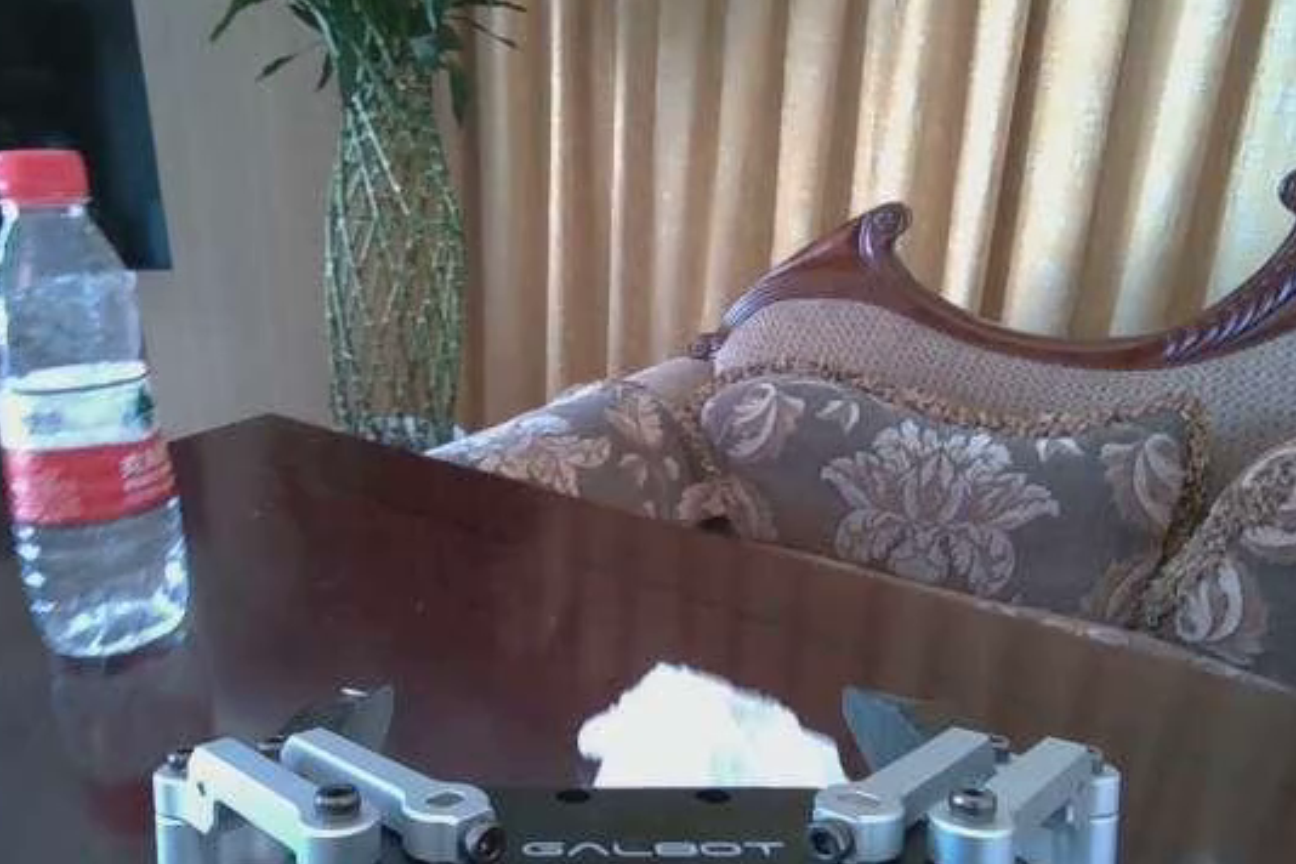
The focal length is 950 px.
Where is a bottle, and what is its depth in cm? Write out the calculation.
Position in the image: (86, 457)
Edges: (37, 151), (117, 652)
Apparent span = sqrt((117 - 37)**2 + (652 - 151)**2) = 507 px
Actual span ~ 20.7 cm
Distance = focal length * actual span / apparent span = 950 * 20.7 / 507 = 38.8 cm
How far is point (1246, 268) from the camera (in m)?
1.716
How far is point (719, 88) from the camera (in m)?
2.223
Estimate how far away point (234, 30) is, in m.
2.425
